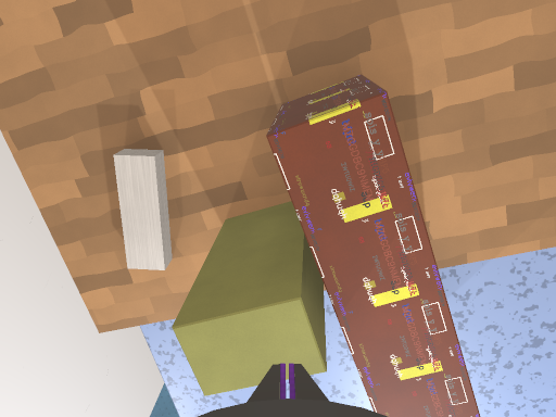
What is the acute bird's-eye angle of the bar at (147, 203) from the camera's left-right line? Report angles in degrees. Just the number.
89
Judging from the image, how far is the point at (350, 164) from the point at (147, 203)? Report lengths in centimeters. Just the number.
18.4
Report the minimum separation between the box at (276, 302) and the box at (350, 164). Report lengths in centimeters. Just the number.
0.8
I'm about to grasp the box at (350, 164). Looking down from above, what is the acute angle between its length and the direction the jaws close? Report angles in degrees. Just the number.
71
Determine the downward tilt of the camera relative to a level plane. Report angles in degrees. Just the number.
69
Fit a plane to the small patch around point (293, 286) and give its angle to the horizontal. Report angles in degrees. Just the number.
90
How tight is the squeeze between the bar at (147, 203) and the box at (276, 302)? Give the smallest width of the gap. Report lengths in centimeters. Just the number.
4.8
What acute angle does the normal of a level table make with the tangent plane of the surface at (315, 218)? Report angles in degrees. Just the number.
90
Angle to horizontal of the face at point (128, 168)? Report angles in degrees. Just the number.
0
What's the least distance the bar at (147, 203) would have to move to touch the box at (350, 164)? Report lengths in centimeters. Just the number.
10.0
